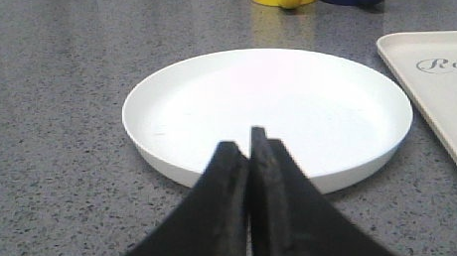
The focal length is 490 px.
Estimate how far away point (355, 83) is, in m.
0.365
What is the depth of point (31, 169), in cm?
28.8
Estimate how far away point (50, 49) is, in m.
0.486
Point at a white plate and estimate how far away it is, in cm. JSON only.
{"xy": [266, 111], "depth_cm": 34.9}
